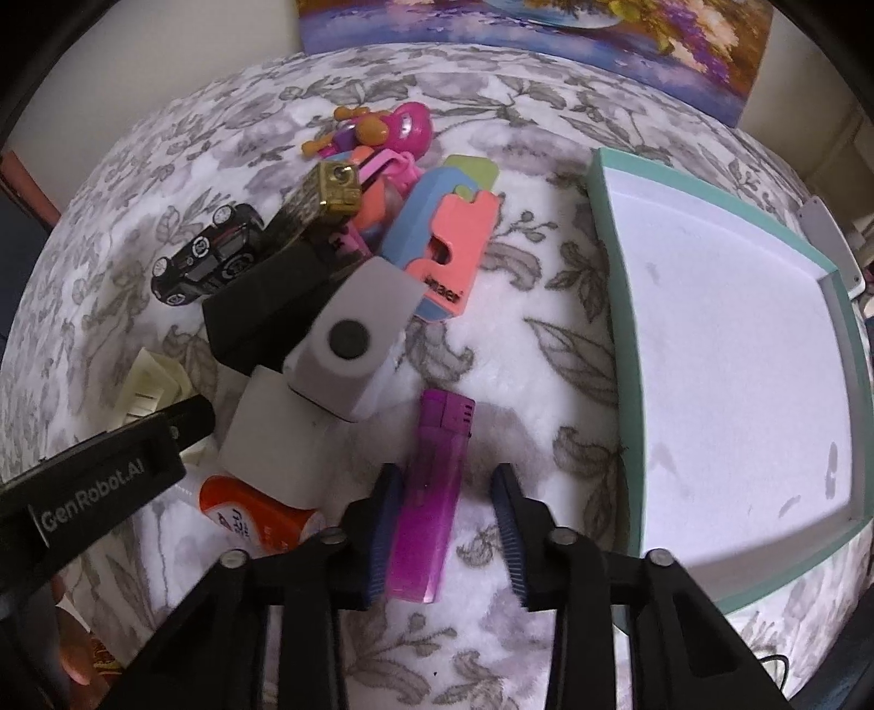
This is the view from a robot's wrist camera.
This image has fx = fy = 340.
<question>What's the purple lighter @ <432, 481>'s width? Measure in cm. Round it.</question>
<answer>2 cm.</answer>
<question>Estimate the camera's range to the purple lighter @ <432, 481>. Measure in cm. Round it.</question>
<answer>11 cm.</answer>
